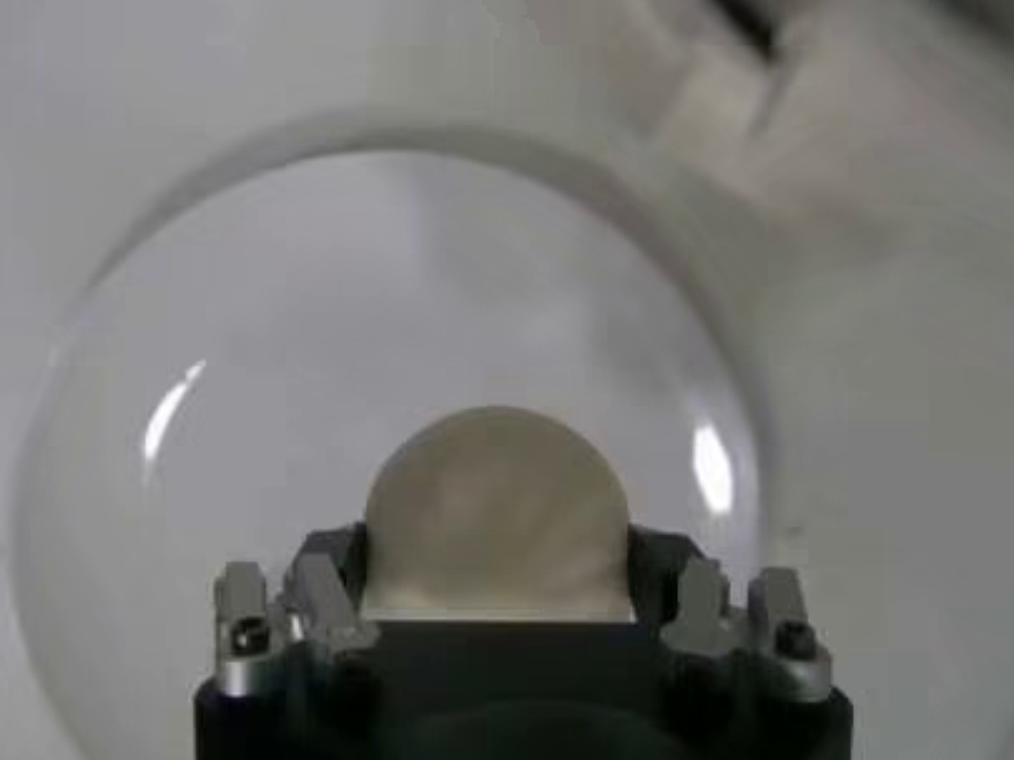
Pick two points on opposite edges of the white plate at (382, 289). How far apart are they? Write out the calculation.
True span ~ 30.1 cm
Edge pixels: (15, 574), (684, 298)
Apparent span = sqrt((684 - 15)**2 + (574 - 298)**2) = 724 px
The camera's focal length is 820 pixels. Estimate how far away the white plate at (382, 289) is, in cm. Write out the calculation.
Distance from the camera = focal length * true span / apparent span = 820 * 30.1 / 724 = 34.1 cm
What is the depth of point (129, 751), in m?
0.357
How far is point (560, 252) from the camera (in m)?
0.342
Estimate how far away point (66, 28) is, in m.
0.339
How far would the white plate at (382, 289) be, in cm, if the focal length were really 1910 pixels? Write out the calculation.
Distance from the camera = focal length * true span / apparent span = 1910 * 30.1 / 724 = 79.4 cm
